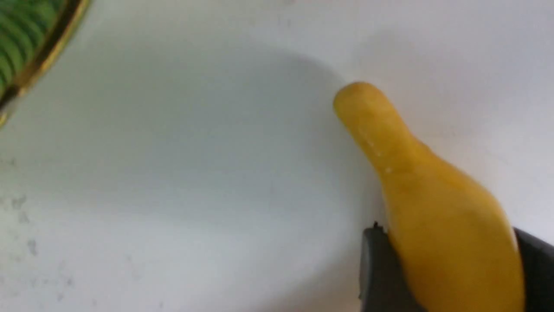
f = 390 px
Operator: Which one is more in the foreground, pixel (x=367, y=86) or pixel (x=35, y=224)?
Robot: pixel (x=367, y=86)
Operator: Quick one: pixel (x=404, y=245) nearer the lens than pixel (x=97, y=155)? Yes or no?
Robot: yes
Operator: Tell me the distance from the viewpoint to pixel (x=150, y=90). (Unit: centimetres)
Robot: about 12.4 cm
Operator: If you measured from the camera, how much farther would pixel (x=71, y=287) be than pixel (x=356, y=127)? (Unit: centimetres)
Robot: about 5.3 cm
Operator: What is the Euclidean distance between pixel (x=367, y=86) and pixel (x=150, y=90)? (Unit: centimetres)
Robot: about 6.7 cm
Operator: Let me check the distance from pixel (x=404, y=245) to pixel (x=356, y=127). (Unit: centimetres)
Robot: about 3.4 cm
